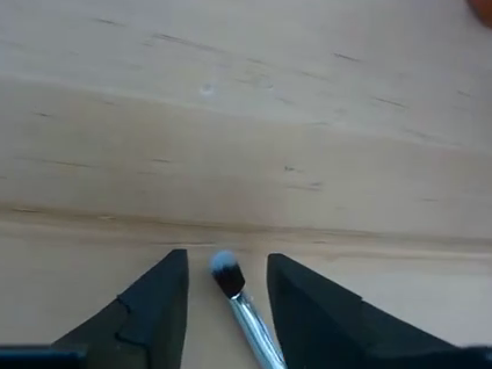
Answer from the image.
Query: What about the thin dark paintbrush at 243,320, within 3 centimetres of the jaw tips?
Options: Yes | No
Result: Yes
